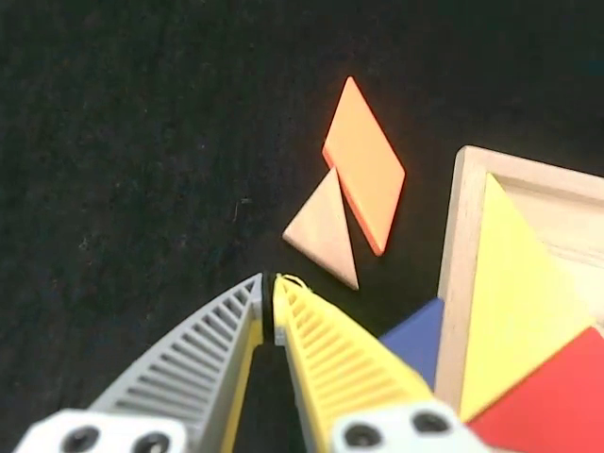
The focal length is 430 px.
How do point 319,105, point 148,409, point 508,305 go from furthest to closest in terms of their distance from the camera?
point 319,105, point 508,305, point 148,409

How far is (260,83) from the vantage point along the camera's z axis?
0.186 meters

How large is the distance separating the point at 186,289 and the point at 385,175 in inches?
3.52

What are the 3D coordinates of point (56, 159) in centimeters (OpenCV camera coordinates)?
(-9.2, -2.4, 16.9)

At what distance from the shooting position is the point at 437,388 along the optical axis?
5.88 inches

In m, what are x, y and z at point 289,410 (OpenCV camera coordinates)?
(-0.001, 0.066, 0.152)

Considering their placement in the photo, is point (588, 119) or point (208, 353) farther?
point (588, 119)

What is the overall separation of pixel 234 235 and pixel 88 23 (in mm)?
114

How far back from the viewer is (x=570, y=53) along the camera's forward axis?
0.204 meters

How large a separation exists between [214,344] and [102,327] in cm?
7.4

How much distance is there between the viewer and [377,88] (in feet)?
0.623

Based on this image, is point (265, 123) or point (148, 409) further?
point (265, 123)

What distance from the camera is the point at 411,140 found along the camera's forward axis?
0.185m

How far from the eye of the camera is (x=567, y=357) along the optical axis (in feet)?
0.516

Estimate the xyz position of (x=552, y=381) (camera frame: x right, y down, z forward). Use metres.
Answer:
(0.094, 0.058, 0.155)

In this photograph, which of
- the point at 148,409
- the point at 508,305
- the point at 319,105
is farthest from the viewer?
the point at 319,105

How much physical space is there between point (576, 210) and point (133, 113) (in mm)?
188

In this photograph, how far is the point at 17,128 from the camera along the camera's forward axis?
171 millimetres

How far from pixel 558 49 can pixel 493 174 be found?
0.081 m

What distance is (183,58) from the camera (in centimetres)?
18.6

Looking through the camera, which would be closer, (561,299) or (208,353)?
(208,353)

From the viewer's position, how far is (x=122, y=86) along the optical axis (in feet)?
0.590

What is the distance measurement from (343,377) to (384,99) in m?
0.134
